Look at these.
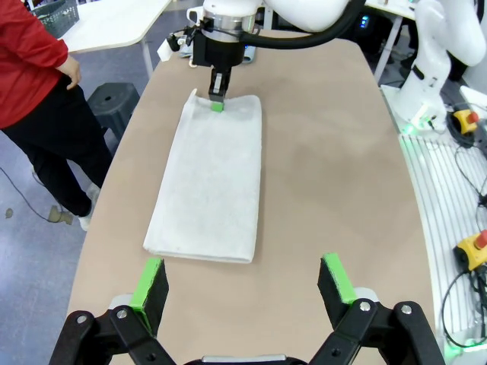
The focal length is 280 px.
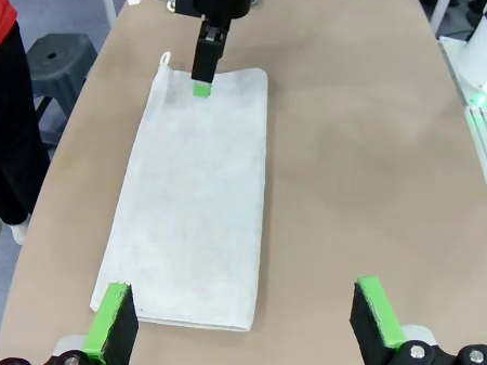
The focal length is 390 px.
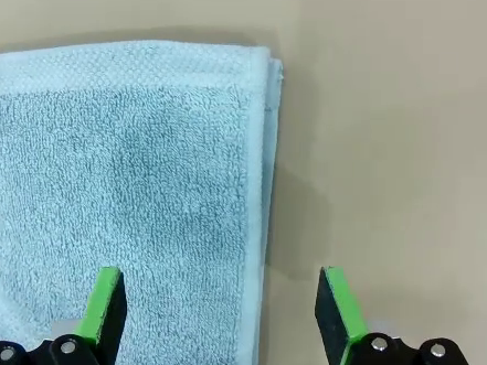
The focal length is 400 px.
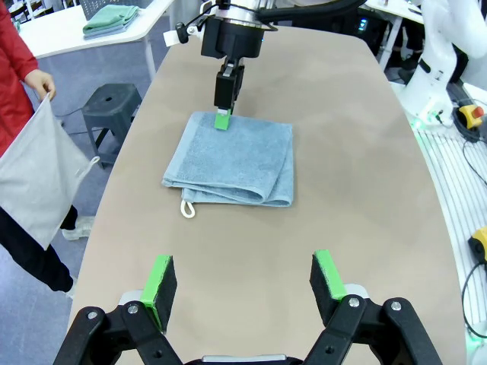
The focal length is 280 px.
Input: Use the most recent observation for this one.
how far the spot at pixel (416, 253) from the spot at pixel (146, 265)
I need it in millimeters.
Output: I'd say 412mm.
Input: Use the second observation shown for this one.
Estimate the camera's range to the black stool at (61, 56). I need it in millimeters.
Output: About 1293mm.
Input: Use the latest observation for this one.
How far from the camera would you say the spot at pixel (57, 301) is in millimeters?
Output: Close to 1094mm.
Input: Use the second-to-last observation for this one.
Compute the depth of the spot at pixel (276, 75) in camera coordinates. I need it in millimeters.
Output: Depth: 138mm.
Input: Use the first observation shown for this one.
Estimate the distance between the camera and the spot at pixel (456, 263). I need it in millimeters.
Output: 535mm.
